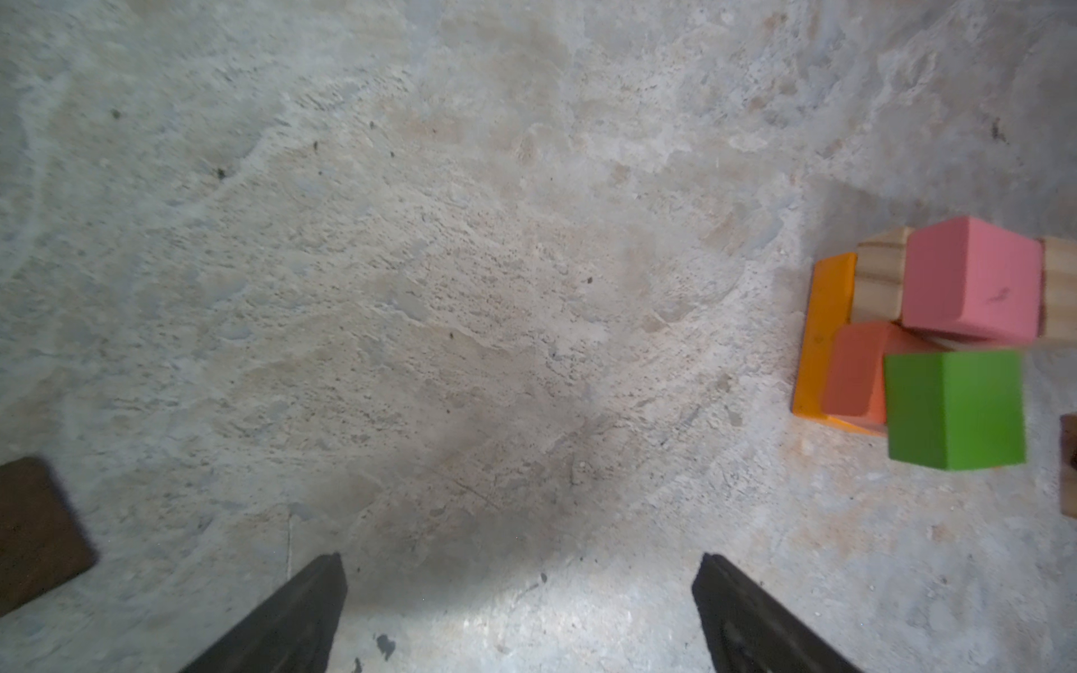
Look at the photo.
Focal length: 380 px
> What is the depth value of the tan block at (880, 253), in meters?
Roughly 0.127 m from the viewpoint.
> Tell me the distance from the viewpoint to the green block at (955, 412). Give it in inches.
The camera is 4.1 in from the green block at (955, 412).
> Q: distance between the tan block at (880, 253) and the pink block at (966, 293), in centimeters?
Around 2.7 cm.
